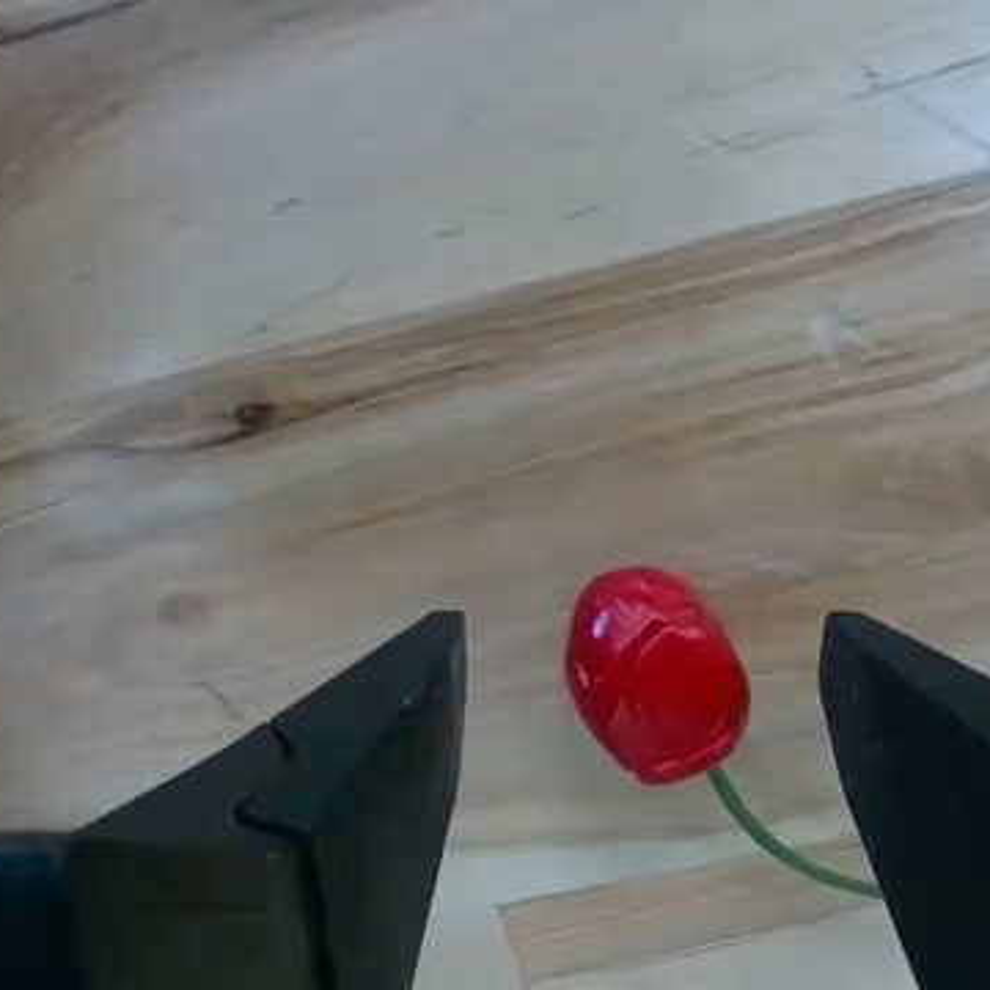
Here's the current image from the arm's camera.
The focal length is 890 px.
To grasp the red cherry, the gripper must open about 0.8 in.
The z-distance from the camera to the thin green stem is 5.2 in.
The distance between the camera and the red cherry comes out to 4.0 in.
